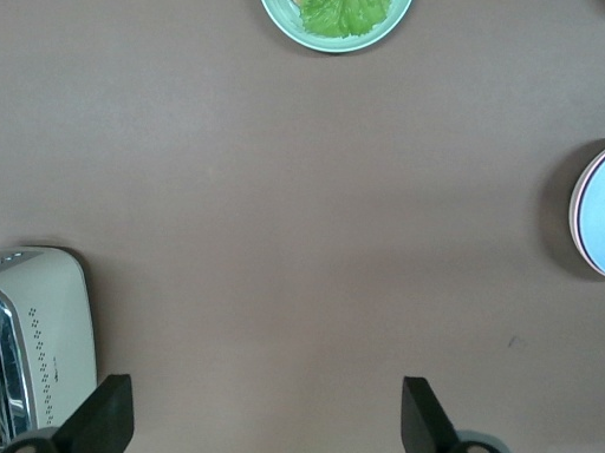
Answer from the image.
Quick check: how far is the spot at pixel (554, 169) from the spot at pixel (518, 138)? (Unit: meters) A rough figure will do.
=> 0.07 meters
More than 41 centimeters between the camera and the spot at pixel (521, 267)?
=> yes
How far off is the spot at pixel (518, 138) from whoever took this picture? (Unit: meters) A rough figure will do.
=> 0.61 meters
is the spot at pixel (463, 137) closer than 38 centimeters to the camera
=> no
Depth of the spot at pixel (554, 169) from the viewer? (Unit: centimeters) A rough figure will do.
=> 62 centimeters
